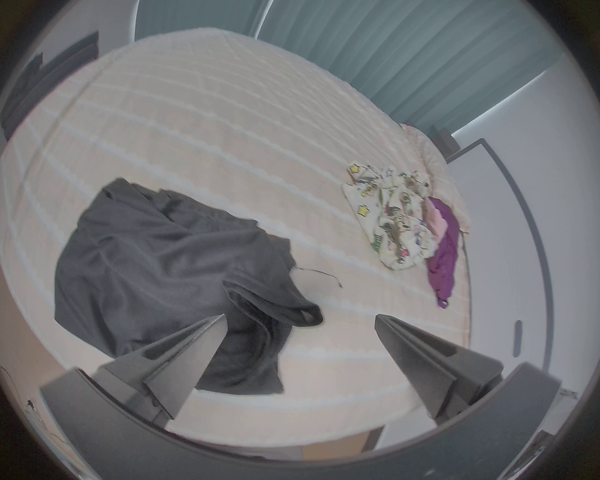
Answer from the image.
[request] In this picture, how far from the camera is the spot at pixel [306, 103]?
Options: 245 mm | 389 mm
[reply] 389 mm
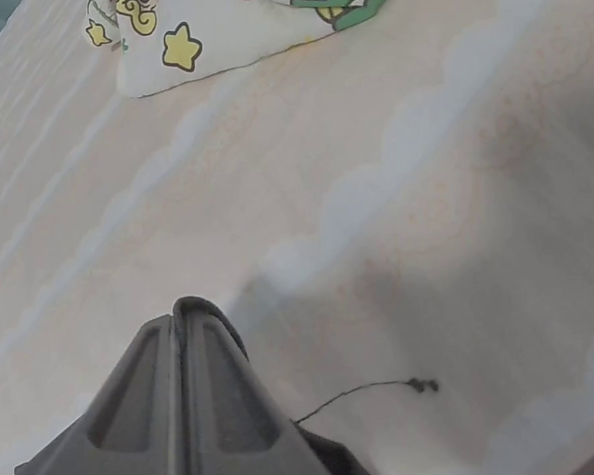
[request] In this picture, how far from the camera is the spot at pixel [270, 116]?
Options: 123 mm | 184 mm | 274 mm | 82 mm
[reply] 123 mm
